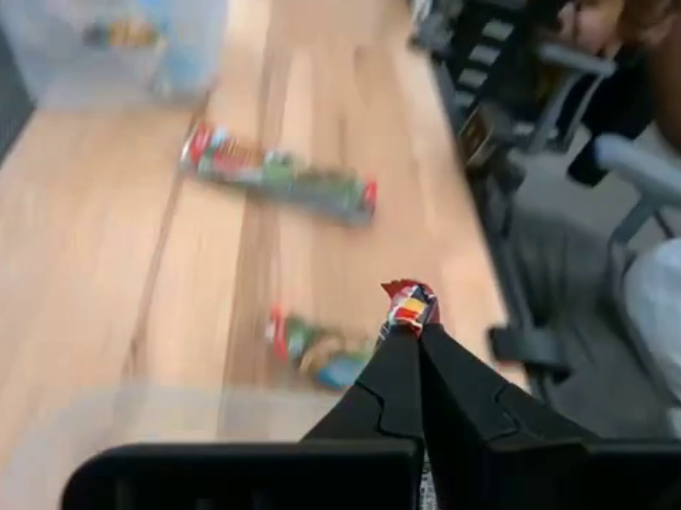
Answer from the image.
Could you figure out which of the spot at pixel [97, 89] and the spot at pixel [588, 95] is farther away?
spot at pixel [588, 95]
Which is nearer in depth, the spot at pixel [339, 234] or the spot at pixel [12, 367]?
spot at pixel [12, 367]
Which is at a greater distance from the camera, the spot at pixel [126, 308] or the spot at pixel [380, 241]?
spot at pixel [380, 241]
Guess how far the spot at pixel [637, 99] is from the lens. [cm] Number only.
132.7
